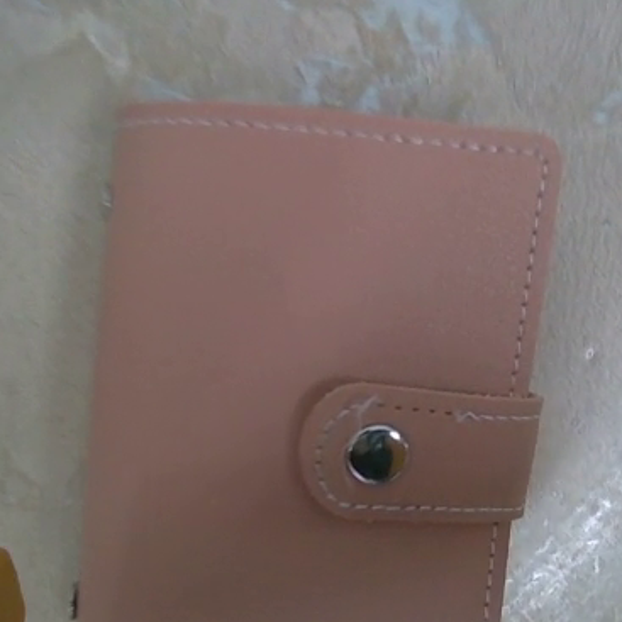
Q1. Would the gripper's fingertips need to travel more than 31mm in a straight line to reach the shiny metal snap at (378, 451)? True or false?
A1. False

Q2. where is the card holder at (314, 434) relative to the shiny metal snap at (378, 451) in camera left/right, up/down, forward/back terms?
A2. 10mm to the left, 3mm up and 1mm back

